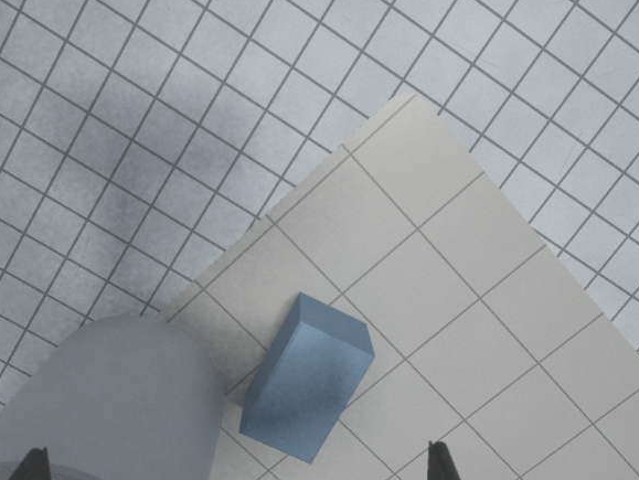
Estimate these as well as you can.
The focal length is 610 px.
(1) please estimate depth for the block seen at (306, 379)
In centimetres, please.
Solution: roughly 24.7 cm
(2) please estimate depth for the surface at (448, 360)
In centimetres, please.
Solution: roughly 28.8 cm
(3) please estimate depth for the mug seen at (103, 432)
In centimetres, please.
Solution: roughly 19.1 cm
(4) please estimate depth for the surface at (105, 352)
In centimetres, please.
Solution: roughly 23.9 cm
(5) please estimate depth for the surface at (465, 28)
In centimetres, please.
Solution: roughly 25.1 cm
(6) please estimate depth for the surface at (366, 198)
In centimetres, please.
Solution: roughly 26.7 cm
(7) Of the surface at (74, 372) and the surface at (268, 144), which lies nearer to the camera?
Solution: the surface at (74, 372)
